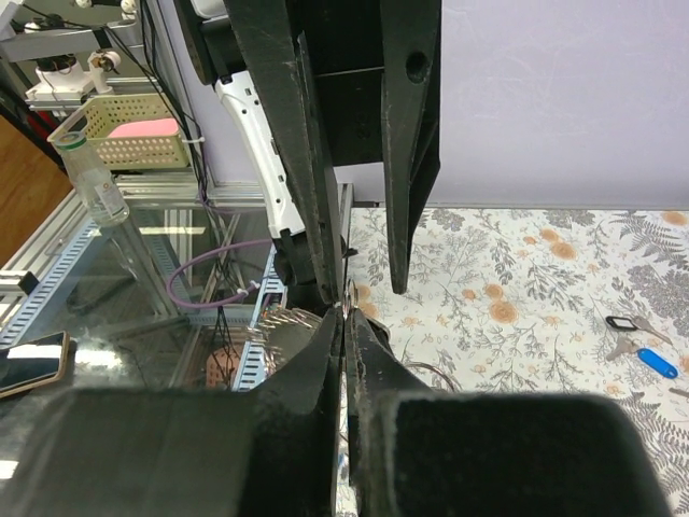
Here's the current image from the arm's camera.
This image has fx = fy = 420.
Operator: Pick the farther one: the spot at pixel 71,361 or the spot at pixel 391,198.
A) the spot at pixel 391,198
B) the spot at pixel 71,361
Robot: B
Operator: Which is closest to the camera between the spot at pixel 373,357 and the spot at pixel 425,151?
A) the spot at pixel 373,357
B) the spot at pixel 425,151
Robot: A
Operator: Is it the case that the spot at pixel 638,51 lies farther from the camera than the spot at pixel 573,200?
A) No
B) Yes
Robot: A
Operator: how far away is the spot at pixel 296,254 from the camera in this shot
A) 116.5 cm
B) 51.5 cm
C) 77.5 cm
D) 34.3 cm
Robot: B
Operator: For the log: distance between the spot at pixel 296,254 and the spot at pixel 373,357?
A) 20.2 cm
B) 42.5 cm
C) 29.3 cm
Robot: B
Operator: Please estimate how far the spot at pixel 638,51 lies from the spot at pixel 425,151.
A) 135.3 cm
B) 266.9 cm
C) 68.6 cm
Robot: C
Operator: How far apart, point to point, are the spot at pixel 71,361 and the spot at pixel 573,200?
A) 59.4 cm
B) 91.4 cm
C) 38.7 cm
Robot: B
